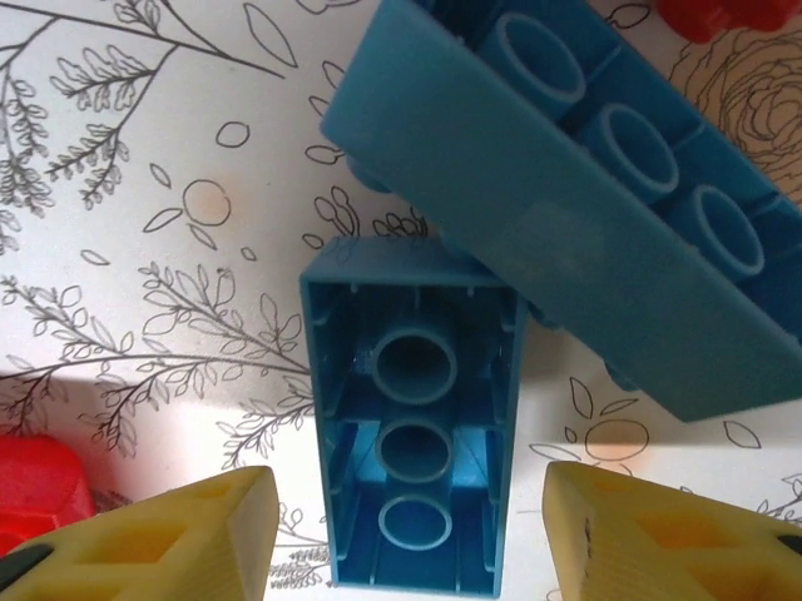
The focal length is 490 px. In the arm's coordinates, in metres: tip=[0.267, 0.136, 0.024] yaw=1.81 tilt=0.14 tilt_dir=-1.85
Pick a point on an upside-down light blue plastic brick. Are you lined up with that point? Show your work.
Upside-down light blue plastic brick: pixel (414, 465)
Spot straight below the gripper: (410, 486)
Error right in the picture ≈ 0.001 m
Error up in the picture ≈ 0.011 m
Picture right, in the arm's axes = (cos(yaw), sin(yaw)) = (cos(1.81), sin(1.81)) = (-0.237, 0.972)
Picture up, in the arm's axes = (-sin(yaw), cos(yaw)) = (-0.972, -0.237)
Move = error right * picture right + error up * picture up = 0.001 * (-0.237, 0.972) + 0.011 * (-0.972, -0.237) = (-0.011, -0.002) m
Goal = tip + move = (0.267, 0.136) + (-0.011, -0.002) = (0.256, 0.134) m
Length of the move = sqrt((-0.011)^2 + (-0.002)^2) = 0.011 m
Lined up (within 0.02 m)? 0.011 < 0.02, so yes
